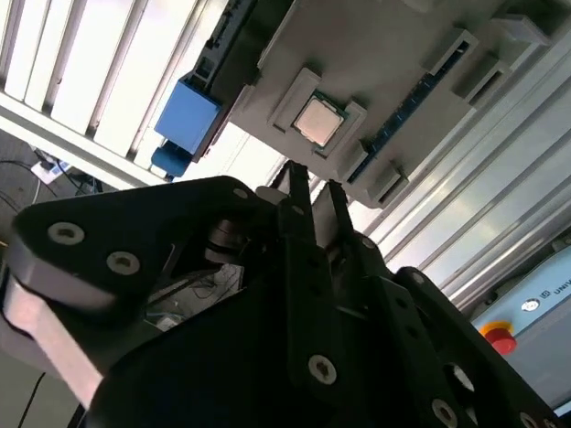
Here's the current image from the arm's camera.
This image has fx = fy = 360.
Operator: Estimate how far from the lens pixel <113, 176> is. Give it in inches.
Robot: 13.8 inches
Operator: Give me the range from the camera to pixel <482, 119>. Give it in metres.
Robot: 0.315 metres
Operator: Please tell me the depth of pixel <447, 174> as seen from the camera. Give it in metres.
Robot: 0.344 metres
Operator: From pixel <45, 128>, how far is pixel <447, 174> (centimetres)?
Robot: 37.6 centimetres
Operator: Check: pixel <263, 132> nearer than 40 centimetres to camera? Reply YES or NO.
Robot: YES
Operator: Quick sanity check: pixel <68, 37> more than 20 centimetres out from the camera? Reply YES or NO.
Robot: YES
